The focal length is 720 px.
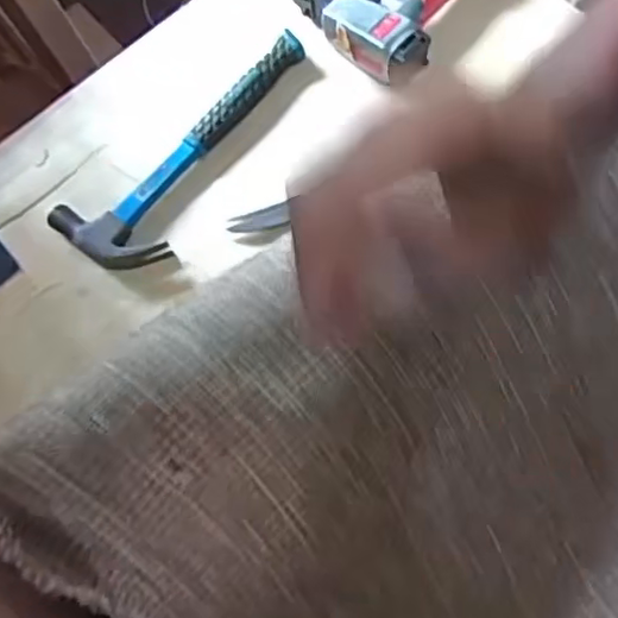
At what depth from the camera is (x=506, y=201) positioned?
9.41 inches

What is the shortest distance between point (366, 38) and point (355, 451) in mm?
401

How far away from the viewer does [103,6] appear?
4.566ft

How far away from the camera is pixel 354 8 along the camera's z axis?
623mm

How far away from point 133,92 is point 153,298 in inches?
8.53

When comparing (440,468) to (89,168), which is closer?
(440,468)

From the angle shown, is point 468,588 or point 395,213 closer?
point 395,213

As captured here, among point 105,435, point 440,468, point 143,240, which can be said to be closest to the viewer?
point 105,435

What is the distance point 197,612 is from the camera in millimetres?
364

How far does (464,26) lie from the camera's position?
0.650m

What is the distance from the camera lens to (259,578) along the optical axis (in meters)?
0.362

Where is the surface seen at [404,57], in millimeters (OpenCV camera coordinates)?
(83, -220, 610)

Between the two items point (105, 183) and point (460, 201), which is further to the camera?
point (105, 183)

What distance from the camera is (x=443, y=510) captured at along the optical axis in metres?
0.380

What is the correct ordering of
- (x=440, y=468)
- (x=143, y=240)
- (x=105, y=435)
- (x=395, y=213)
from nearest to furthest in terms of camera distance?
(x=395, y=213) < (x=105, y=435) < (x=440, y=468) < (x=143, y=240)

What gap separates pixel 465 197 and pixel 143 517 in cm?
20.7

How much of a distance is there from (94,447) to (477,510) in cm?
19.5

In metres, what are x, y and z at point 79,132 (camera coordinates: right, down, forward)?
(-0.213, -0.164, 0.671)

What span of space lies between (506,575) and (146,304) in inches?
14.01

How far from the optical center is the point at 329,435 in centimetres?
35.2

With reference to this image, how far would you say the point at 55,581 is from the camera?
309 mm

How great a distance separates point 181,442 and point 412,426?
0.114 metres

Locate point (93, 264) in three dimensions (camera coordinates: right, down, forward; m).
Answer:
(-0.180, -0.039, 0.616)
